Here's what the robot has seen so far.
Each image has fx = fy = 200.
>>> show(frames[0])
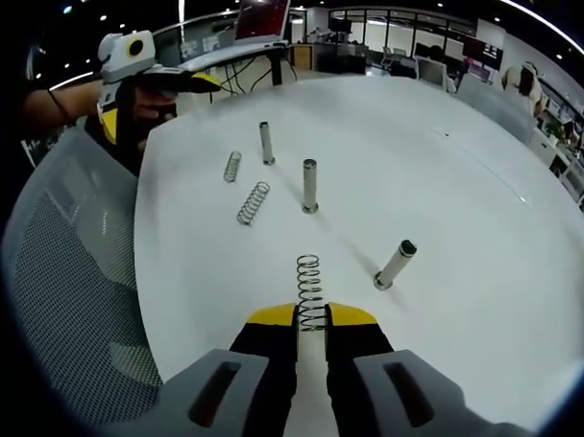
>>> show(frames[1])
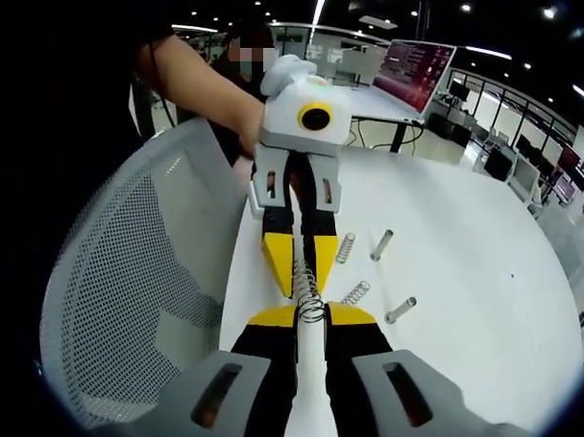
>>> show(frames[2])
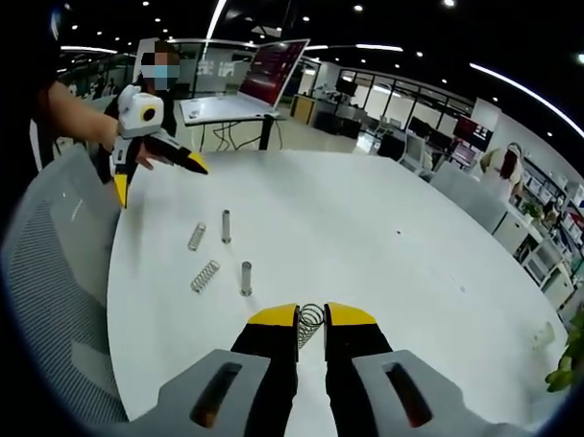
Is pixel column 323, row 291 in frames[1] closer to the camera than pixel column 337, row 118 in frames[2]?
Yes
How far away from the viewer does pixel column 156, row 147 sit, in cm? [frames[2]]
27.7
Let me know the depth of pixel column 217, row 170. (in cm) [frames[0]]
27.1
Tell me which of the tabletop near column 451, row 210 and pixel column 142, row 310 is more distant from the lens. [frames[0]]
tabletop near column 451, row 210
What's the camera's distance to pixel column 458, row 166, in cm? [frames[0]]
25.3
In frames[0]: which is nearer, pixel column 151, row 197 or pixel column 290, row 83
pixel column 151, row 197
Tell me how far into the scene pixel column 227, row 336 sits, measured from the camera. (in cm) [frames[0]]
13.6
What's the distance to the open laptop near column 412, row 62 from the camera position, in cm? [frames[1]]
38.4
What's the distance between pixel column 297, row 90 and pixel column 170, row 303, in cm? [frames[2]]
620.1
